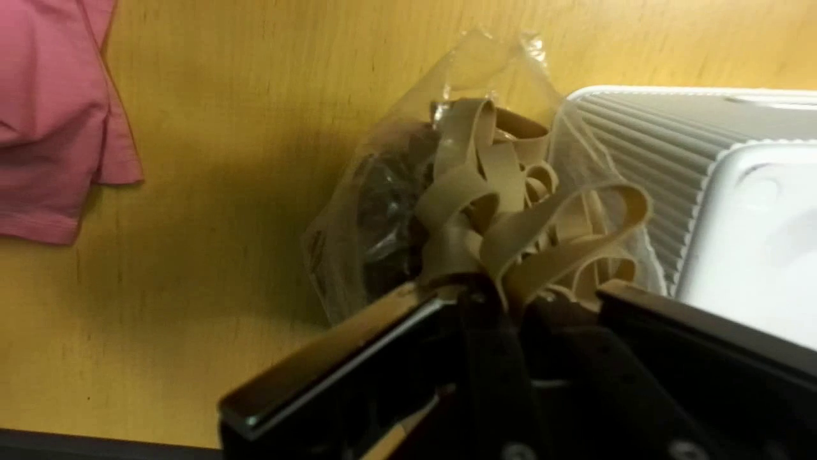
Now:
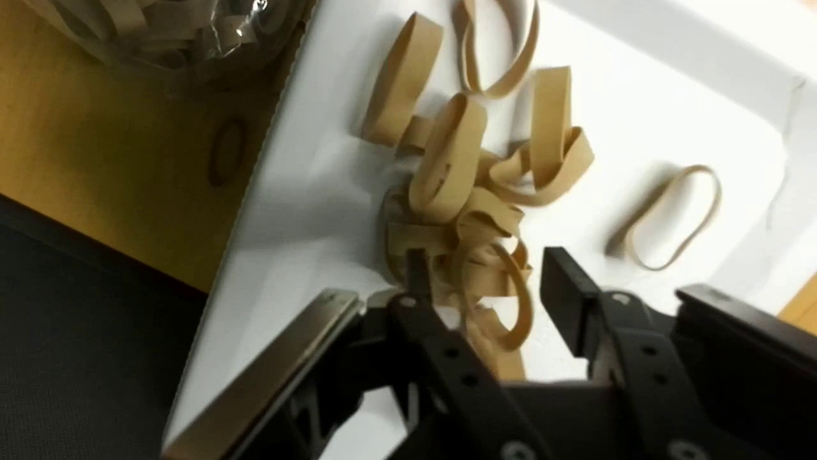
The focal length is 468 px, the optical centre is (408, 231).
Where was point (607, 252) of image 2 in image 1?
out of view
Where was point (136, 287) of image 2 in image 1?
out of view
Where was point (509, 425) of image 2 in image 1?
on the gripper
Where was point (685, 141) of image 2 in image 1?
out of view
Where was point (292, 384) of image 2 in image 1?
on the gripper
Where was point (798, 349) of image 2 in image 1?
on the gripper
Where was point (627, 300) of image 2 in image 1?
on the gripper
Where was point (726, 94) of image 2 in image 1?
out of view
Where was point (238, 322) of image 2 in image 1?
out of view
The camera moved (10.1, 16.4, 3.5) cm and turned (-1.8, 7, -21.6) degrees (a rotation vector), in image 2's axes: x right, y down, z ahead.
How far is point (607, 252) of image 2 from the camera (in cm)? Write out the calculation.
Same point in image 1: out of view, so can't triangulate
Estimated depth ≈ 23.4 cm
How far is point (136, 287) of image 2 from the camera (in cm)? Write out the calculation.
Same point in image 1: out of view, so can't triangulate
Estimated depth ≈ 41.3 cm
